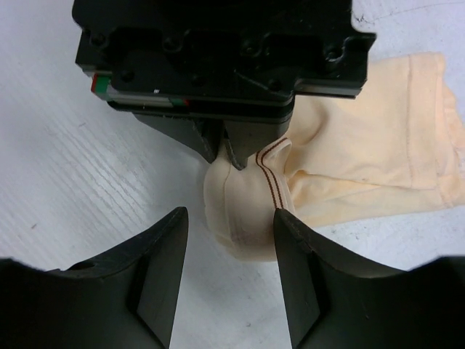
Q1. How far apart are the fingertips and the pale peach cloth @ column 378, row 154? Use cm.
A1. Approximately 11.2 centimeters.

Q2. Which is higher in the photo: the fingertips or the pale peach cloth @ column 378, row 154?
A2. The pale peach cloth @ column 378, row 154.

